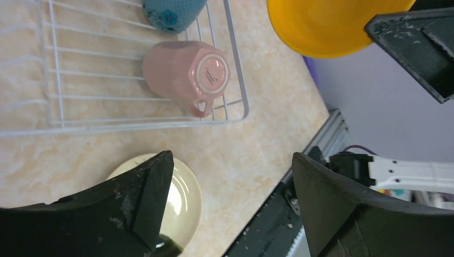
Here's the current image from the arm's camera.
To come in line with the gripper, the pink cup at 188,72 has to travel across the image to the right.
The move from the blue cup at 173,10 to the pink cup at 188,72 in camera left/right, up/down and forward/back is 1 inch right, 4 inches down and 3 inches back.
